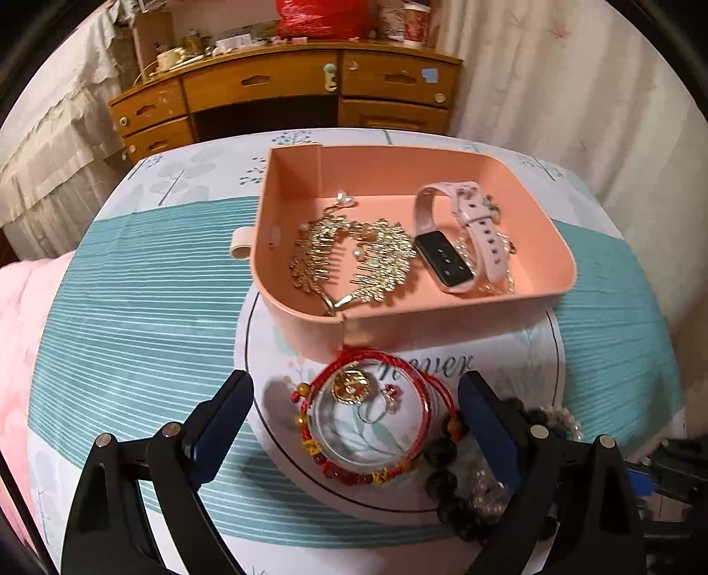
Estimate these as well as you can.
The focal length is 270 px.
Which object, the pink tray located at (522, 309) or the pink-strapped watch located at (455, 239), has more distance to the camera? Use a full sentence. Measured from the camera, the farther of the pink tray located at (522, 309) and the pink-strapped watch located at (455, 239) is the pink-strapped watch.
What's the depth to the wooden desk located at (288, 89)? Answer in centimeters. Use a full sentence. The wooden desk located at (288, 89) is at a depth of 59.9cm.
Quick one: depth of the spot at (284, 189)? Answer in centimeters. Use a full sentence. The camera is separated from the spot at (284, 189) by 18.0cm.
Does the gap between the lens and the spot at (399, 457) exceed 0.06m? Yes
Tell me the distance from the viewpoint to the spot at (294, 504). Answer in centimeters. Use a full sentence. From where the picture was taken, the spot at (294, 504) is about 9.7cm away.
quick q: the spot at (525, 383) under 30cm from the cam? Yes
